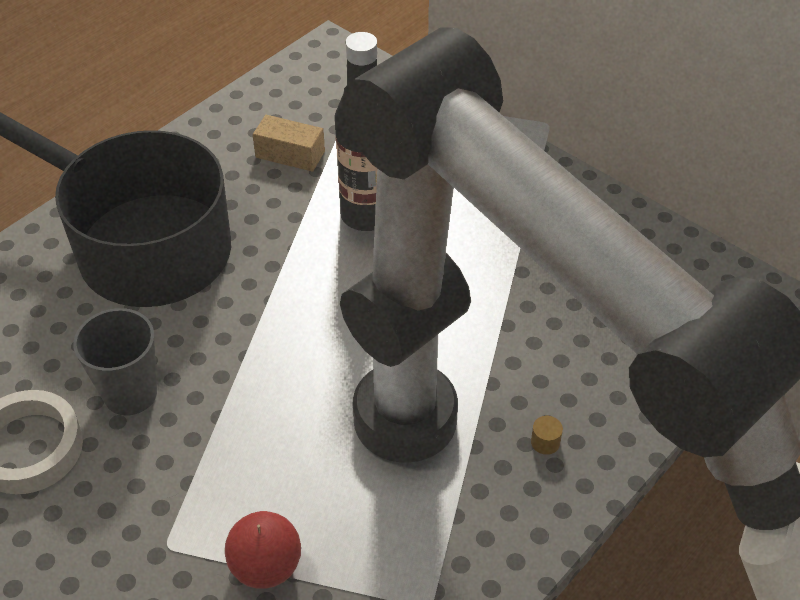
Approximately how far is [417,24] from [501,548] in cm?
175.5

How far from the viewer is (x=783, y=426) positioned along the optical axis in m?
0.684

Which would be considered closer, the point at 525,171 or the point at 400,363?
the point at 525,171

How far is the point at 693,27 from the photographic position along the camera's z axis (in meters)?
1.399

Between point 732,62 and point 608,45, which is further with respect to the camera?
point 608,45

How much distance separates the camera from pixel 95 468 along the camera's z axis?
106.9cm

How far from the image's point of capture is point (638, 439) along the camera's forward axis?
3.573 feet

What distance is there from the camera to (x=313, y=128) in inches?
52.09

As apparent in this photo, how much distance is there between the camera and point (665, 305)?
0.678 m

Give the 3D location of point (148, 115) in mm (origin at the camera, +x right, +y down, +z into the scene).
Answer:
(-514, -377, 2362)

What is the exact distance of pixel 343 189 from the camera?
48.58 inches

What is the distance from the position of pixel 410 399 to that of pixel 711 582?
33.62 inches

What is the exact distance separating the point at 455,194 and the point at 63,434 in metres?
0.505

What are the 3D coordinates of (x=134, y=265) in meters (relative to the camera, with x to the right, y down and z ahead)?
(-0.263, -0.034, 1.146)

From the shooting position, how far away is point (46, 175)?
2246 mm

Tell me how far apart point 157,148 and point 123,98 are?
3.993 ft
